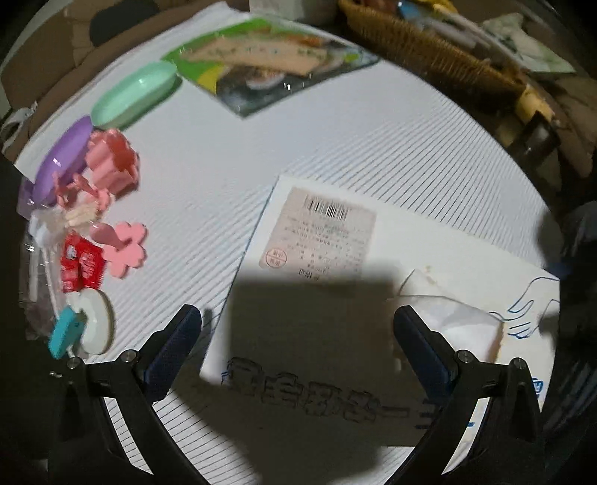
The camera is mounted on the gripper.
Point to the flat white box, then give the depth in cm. x=392, y=269, 13.3 cm
